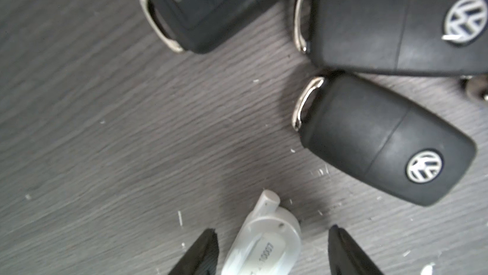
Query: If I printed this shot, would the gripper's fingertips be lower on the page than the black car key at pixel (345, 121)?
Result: yes
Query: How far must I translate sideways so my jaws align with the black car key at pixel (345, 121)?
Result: right by 1.1in
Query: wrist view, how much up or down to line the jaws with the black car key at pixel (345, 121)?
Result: up by 2.3in
